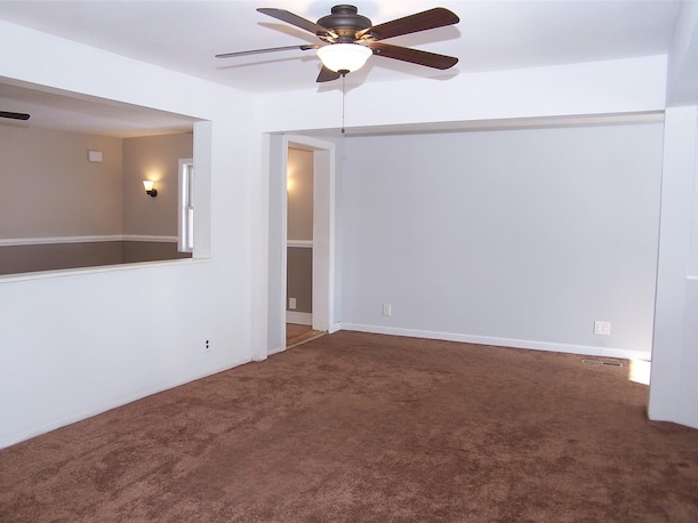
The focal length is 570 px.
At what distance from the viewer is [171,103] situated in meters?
4.23

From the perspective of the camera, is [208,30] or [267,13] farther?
[208,30]

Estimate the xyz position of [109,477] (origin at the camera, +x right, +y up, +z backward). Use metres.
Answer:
(-1.20, -1.09, -2.85)

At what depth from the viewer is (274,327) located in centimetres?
537

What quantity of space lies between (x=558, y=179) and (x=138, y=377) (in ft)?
13.6

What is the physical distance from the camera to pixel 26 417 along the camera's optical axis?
130 inches

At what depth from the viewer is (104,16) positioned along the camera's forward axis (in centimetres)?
303

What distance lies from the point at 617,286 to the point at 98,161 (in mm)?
6013

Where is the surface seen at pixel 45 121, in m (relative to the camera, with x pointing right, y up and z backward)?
(-3.19, 1.47, -5.95)

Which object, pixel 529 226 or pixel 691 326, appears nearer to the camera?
pixel 691 326

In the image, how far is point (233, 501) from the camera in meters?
2.65

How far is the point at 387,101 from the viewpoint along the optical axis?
4.37 meters

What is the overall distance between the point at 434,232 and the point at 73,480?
4.20m

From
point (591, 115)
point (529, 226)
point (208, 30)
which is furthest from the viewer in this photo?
point (529, 226)

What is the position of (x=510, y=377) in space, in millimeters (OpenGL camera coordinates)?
(1335, -961, -4746)

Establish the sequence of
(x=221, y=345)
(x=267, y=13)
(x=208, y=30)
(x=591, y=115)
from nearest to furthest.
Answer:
(x=267, y=13) < (x=208, y=30) < (x=591, y=115) < (x=221, y=345)

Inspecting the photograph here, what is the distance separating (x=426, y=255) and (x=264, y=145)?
2138 millimetres

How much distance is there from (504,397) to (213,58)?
3.18 meters

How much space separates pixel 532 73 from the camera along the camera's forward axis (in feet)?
12.9

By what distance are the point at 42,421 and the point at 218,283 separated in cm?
175

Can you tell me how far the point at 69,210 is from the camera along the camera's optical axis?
6.69m

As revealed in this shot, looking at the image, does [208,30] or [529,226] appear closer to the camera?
[208,30]

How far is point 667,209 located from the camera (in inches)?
144
